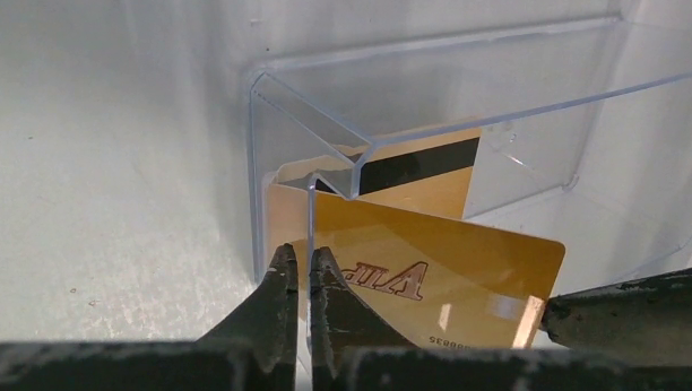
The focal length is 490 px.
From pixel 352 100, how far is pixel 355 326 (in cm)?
10.4

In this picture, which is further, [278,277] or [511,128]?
[511,128]

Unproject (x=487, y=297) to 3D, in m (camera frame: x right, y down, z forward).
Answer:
(0.042, 0.031, 0.150)

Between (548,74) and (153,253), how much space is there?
18.7 centimetres

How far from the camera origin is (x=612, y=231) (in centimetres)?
34.9

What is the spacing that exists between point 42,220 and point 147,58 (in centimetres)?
5.5

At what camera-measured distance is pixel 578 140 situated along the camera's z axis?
0.269 m

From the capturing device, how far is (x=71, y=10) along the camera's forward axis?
113mm

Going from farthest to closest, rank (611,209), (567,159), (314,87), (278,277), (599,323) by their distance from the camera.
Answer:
(611,209) → (567,159) → (314,87) → (599,323) → (278,277)

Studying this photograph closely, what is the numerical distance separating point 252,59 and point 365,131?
5.4cm

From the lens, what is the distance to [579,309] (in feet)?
0.455

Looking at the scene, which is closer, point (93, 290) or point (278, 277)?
point (278, 277)

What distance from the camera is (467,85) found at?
0.660ft

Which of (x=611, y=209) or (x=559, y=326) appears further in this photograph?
(x=611, y=209)

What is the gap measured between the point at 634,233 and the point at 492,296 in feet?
0.924

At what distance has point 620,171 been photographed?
31.3 cm

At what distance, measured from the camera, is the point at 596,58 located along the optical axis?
0.242 meters

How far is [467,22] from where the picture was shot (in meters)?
0.186

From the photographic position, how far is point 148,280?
16.0 cm

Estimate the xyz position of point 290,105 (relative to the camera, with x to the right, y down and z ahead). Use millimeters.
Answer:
(-19, -29, 158)

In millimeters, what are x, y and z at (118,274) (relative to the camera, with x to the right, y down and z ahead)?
(-74, 26, 153)

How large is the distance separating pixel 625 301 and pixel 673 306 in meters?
0.011

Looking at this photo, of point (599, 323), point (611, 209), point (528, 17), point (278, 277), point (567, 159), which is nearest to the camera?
point (278, 277)
